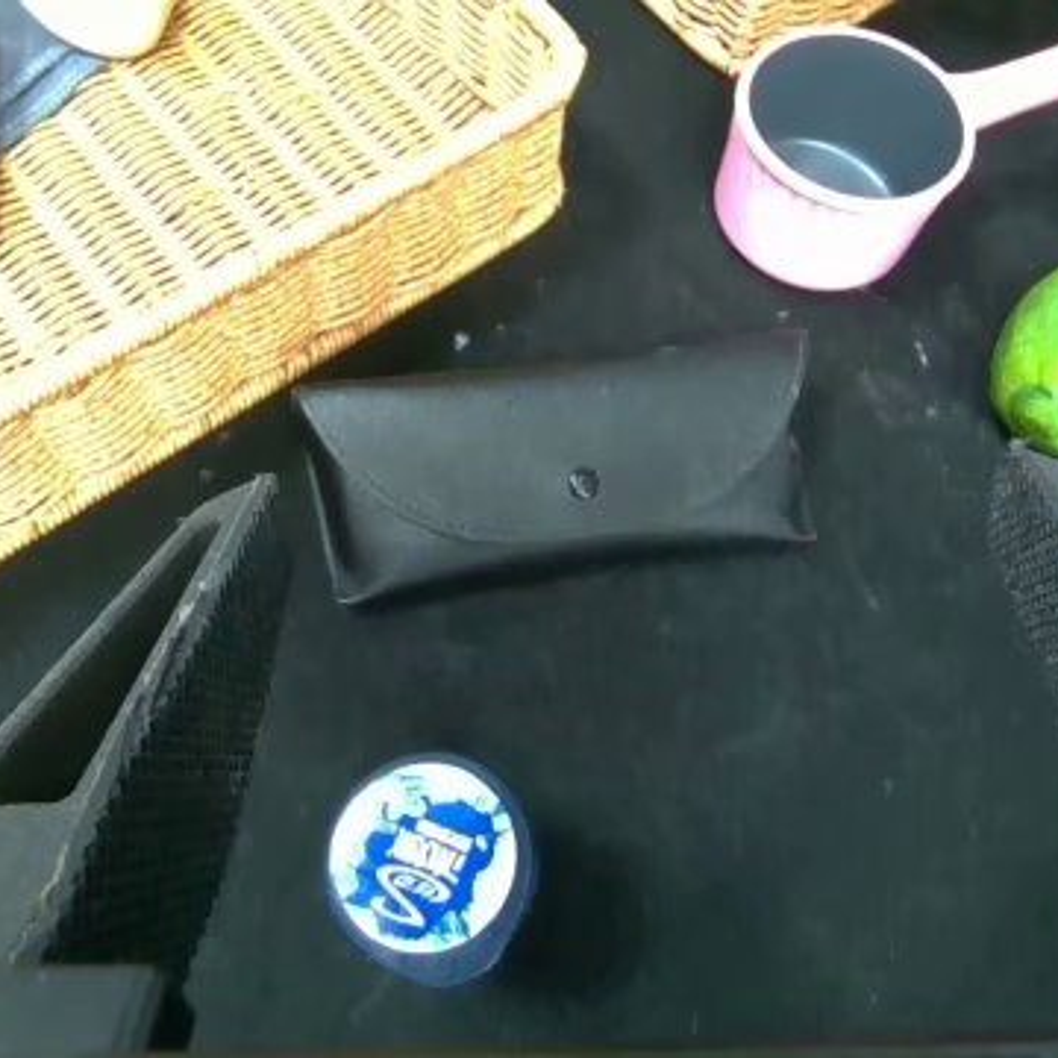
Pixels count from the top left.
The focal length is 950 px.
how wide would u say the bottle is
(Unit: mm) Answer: 47 millimeters
